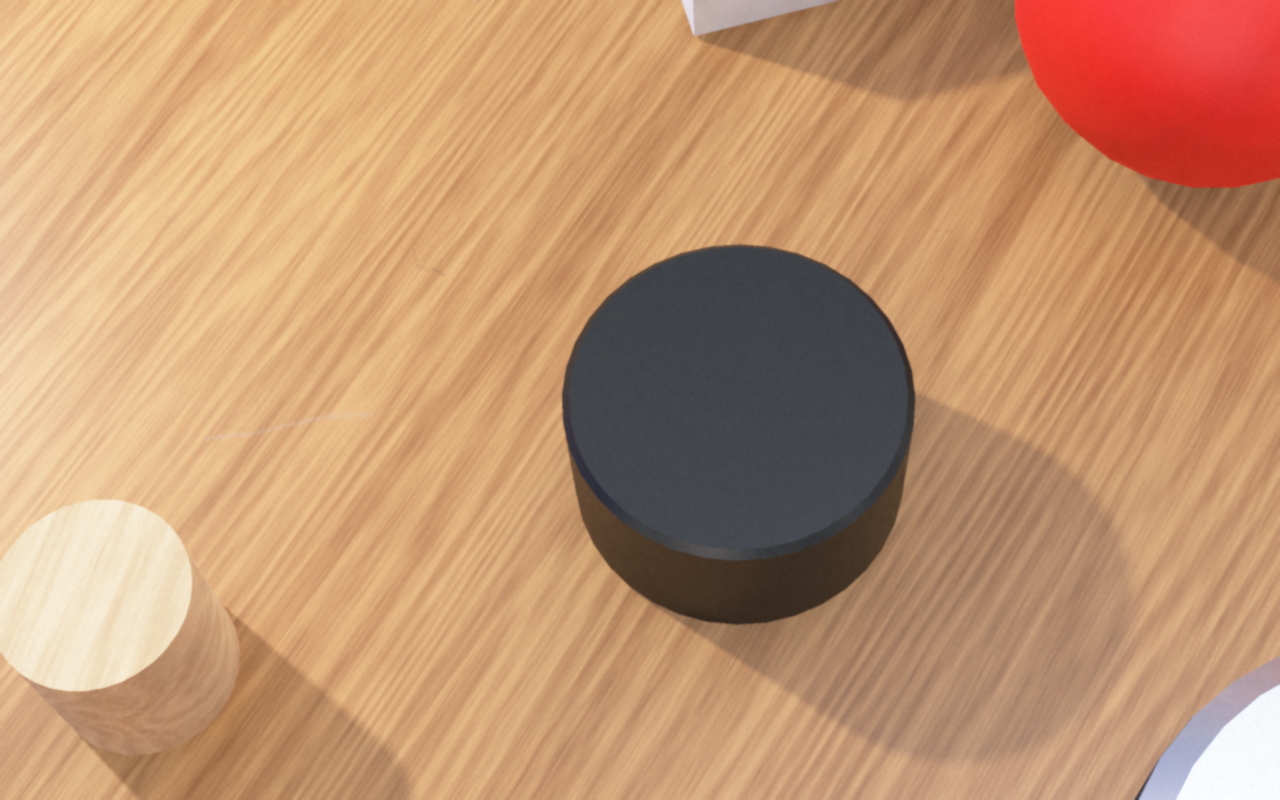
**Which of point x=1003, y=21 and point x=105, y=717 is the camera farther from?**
Seen from the camera, of point x=1003, y=21 and point x=105, y=717 the further one is point x=1003, y=21.

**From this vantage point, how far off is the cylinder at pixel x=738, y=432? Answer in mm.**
The distance between the camera and the cylinder at pixel x=738, y=432 comes out to 295 millimetres.

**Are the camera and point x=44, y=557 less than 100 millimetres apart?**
no

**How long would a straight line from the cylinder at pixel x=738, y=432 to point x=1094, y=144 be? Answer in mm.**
From the cylinder at pixel x=738, y=432 to point x=1094, y=144 it is 80 millimetres.

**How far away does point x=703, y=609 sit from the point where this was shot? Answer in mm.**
The scene depth at point x=703, y=609 is 307 millimetres.

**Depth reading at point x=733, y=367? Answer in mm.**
The distance between the camera and point x=733, y=367 comes out to 300 millimetres.

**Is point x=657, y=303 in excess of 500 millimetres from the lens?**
no

